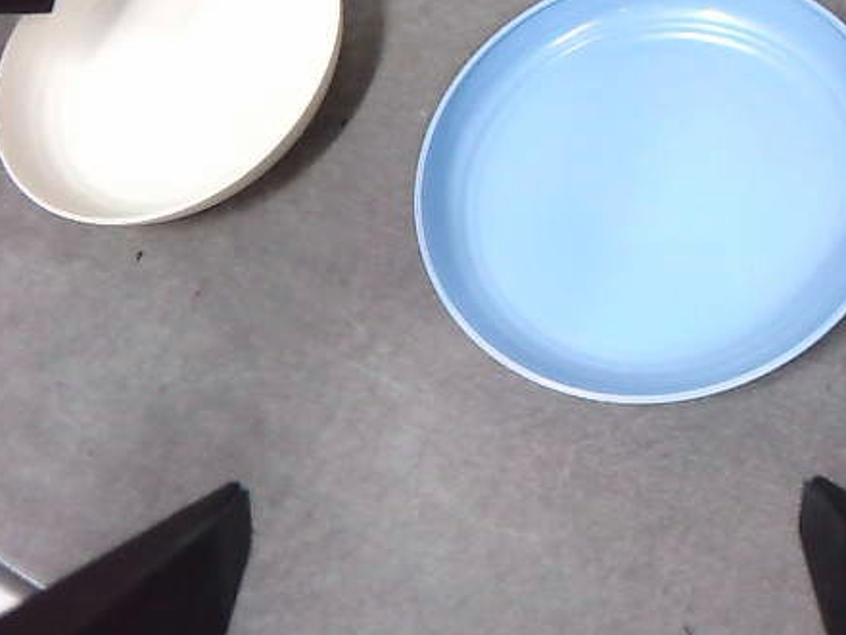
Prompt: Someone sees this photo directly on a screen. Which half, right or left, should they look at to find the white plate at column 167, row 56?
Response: Left.

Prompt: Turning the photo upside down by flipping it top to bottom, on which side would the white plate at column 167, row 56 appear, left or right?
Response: Left.

